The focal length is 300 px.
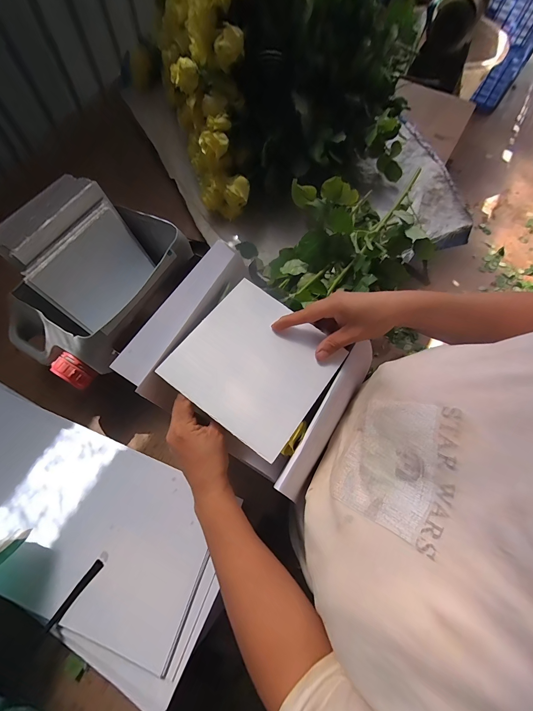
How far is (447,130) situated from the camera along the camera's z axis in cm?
86.5

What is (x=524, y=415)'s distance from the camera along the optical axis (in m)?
0.20

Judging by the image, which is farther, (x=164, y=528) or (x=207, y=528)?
(x=164, y=528)

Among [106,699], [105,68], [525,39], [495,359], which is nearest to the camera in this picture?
[495,359]

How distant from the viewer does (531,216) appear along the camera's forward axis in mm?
1699

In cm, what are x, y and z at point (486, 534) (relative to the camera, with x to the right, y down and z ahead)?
(13.1, 10.7, 18.0)

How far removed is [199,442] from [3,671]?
41.8 cm

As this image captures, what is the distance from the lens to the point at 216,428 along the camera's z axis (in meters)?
0.33

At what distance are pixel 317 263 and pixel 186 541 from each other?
441mm

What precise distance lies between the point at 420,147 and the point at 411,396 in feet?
2.60

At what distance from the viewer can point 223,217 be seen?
0.67 metres

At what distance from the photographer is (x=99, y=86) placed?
3.371 feet

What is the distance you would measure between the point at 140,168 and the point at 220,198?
0.932 feet

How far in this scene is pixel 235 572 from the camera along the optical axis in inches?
10.74

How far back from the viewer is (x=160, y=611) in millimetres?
381

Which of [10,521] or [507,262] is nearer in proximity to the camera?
[10,521]

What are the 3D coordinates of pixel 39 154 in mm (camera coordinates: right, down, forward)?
(-705, -621, 942)

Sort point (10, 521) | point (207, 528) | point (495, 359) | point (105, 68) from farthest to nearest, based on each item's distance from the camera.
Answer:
point (105, 68) > point (10, 521) > point (207, 528) > point (495, 359)

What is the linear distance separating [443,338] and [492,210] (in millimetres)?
1881

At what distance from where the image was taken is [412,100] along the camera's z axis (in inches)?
29.09

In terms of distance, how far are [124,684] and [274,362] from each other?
0.43 meters

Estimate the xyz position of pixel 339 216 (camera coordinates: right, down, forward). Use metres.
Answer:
(0.095, -0.180, 0.398)
